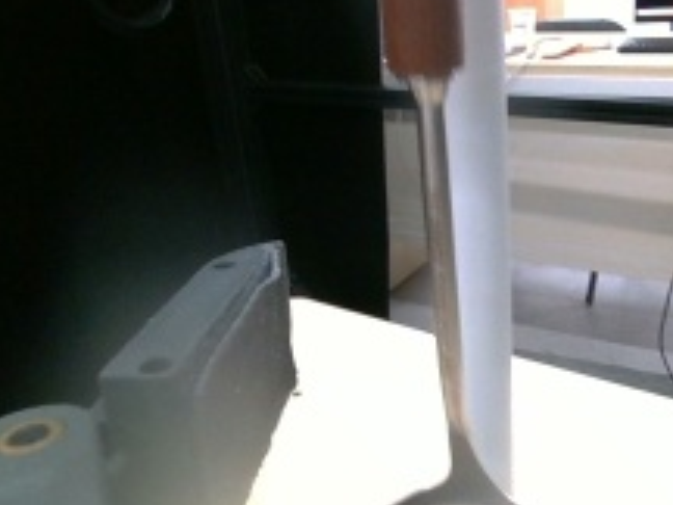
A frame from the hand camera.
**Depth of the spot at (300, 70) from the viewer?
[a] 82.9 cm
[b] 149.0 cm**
b

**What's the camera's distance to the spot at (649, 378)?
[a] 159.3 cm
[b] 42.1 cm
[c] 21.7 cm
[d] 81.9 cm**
a

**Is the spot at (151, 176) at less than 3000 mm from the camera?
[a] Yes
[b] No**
a

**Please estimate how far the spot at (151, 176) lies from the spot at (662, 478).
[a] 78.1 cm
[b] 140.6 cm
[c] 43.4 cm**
b

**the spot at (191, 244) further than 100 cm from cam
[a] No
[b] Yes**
b

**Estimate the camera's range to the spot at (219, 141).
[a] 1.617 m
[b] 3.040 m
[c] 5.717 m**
a

